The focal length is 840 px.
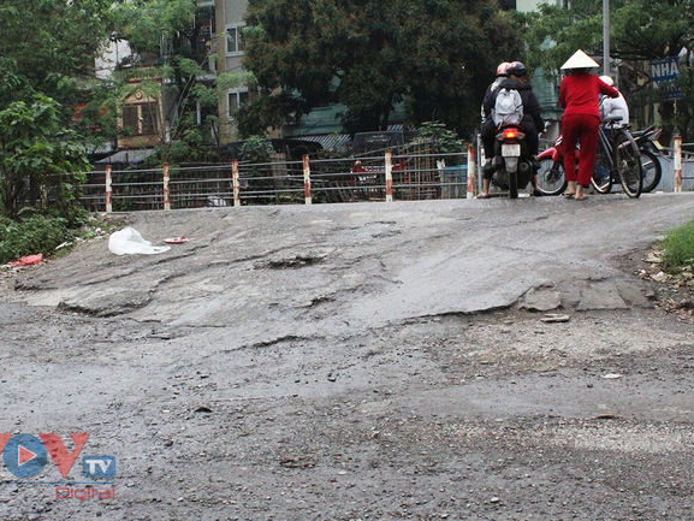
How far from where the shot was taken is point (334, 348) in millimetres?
5796

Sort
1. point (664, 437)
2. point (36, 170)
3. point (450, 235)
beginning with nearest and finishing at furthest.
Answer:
point (664, 437) < point (450, 235) < point (36, 170)

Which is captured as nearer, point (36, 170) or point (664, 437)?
point (664, 437)

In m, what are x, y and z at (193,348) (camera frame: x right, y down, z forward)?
(-1.11, 0.64, 6.06)

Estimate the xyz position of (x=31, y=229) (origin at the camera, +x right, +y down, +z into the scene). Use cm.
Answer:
(-458, -45, 1212)

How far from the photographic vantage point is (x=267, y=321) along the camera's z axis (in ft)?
21.8

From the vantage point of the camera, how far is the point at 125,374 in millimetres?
5391

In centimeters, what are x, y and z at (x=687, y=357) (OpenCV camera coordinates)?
(205, 59, 511)

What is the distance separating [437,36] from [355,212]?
19296 millimetres

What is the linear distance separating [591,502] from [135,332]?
4438mm

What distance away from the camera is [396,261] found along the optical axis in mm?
8026

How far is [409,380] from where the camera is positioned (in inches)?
193

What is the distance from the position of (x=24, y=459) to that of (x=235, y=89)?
118 feet

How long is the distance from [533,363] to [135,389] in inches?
94.7

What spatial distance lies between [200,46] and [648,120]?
83.2 ft

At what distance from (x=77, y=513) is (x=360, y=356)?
103 inches

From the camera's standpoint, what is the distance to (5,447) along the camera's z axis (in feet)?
13.0

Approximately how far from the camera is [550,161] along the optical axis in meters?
12.5

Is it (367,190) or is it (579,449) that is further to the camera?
(367,190)

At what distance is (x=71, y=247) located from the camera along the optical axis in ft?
38.7

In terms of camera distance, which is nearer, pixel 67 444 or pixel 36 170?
pixel 67 444

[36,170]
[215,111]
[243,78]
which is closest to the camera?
[36,170]

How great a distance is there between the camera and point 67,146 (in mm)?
13291
